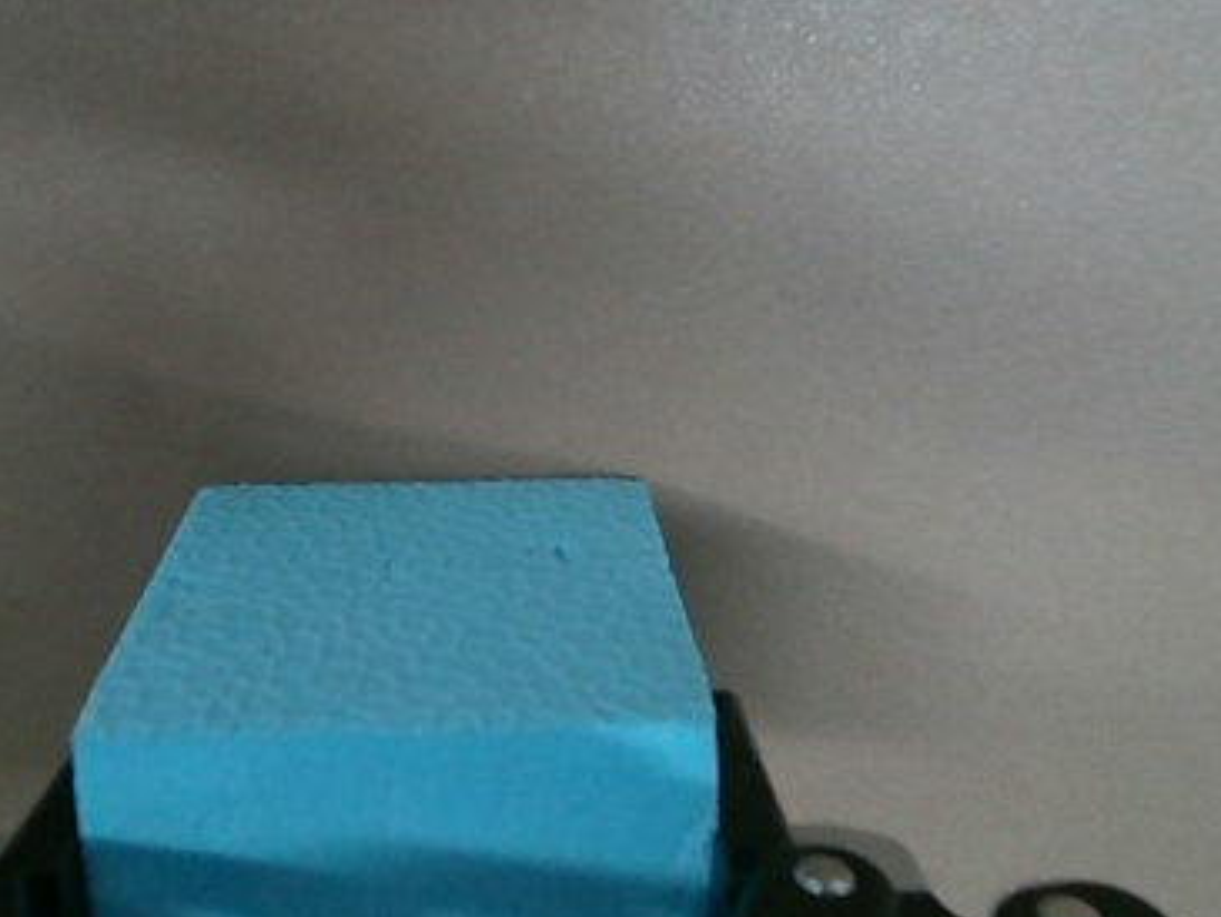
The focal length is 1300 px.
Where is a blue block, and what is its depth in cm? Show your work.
Location: (393, 747)
Edges: (75, 773), (714, 773)
Apparent size = 714 - 75 = 639 px
Physical size: about 5.9 cm
Depth = focal length * physical size / apparent size = 1300 * 5.9 / 639 = 12.0 cm
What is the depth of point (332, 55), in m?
0.158
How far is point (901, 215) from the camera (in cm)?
16.4
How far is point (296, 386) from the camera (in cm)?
16.7
